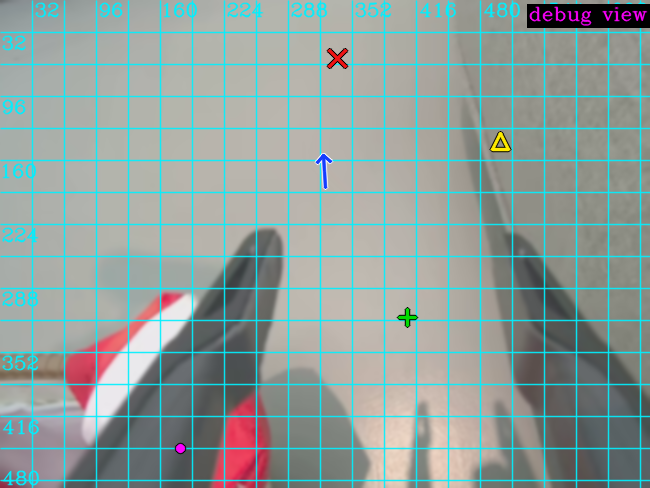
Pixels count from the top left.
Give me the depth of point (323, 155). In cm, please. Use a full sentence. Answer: From the viewpoint of this photo, point (323, 155) is 44.1 centimetres away.
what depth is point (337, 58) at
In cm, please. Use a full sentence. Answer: The camera sees point (337, 58) at a depth of 47.6 centimetres.
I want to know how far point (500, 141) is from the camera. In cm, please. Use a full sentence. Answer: The camera is separated from point (500, 141) by 23.7 centimetres.
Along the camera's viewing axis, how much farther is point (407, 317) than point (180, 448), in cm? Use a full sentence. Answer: Along the optical axis, point (407, 317) is offset behind point (180, 448) by 30.6 centimetres.
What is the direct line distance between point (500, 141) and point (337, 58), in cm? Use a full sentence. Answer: The estimated distance from point (337, 58) to point (500, 141) is 27.7 centimetres.
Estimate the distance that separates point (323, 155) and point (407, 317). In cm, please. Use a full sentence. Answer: Measured point to point, point (323, 155) and point (407, 317) are 15.3 centimetres apart.
